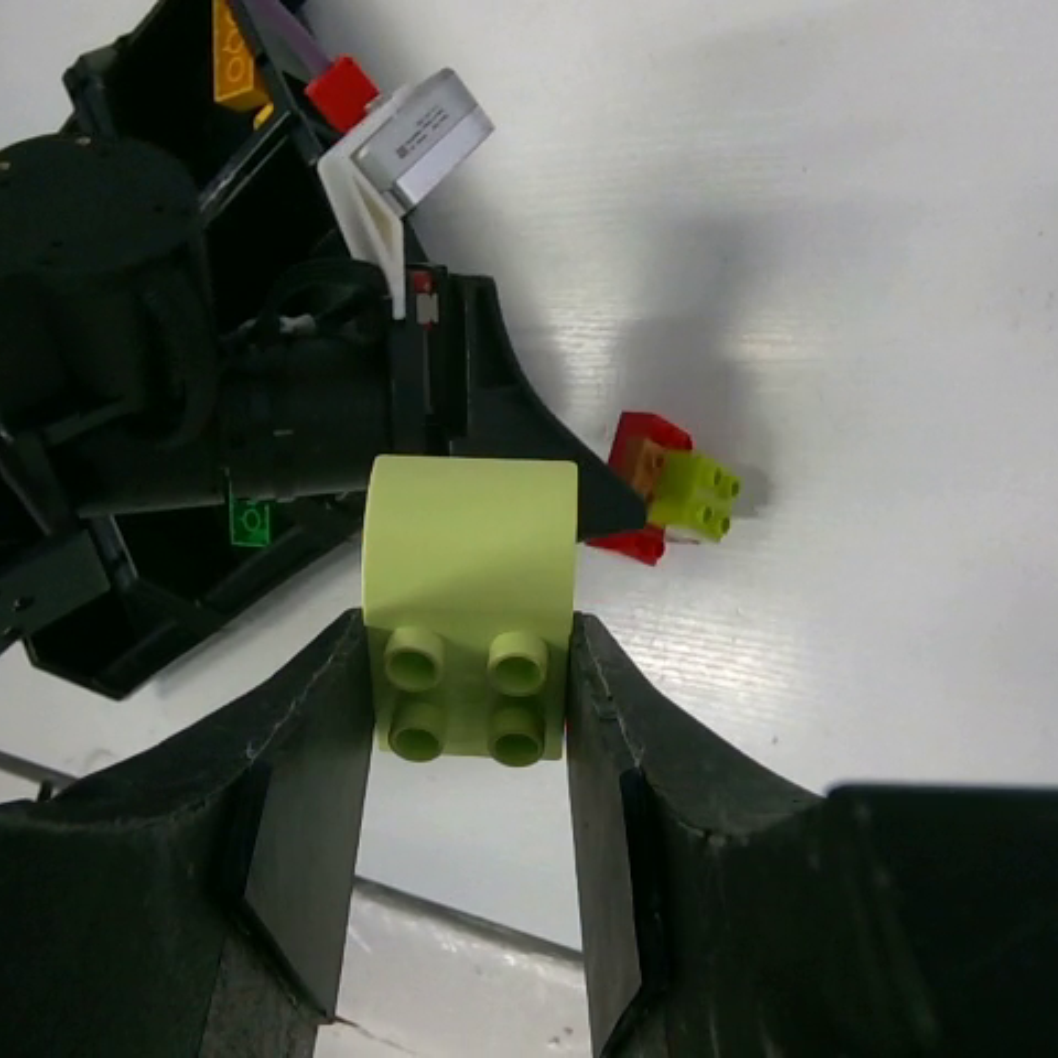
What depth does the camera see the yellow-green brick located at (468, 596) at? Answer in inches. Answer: 5.1in.
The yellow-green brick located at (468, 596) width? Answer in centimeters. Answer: 3.1cm.
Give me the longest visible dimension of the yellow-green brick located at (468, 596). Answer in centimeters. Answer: 4.9cm.
